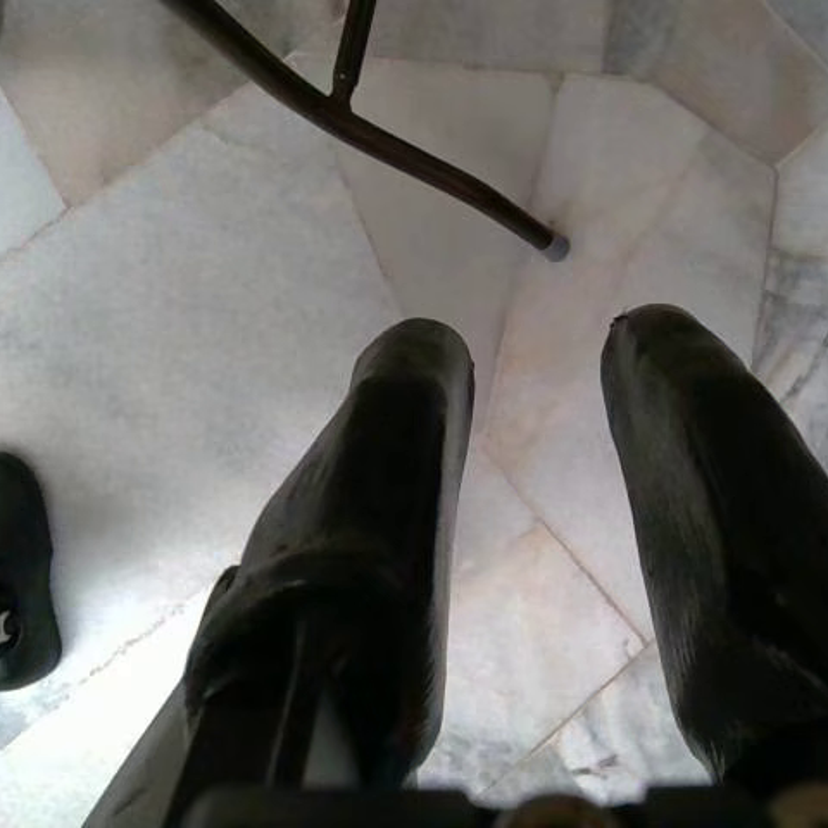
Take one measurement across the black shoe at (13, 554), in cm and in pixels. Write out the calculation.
Physical size: about 19.2 cm
Endpoints: (13, 456), (13, 689)
Size in pixels = 689 - 456 = 233 px
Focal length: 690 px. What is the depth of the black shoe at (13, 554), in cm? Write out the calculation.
Depth = focal length * physical size / size in pixels = 690 * 19.2 / 233 = 56.9 cm
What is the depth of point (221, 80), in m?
0.611
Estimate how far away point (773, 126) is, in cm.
67.8
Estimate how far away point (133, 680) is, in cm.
60.5
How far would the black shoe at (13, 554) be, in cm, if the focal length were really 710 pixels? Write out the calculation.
Depth = focal length * physical size / size in pixels = 710 * 19.2 / 233 = 58.5 cm
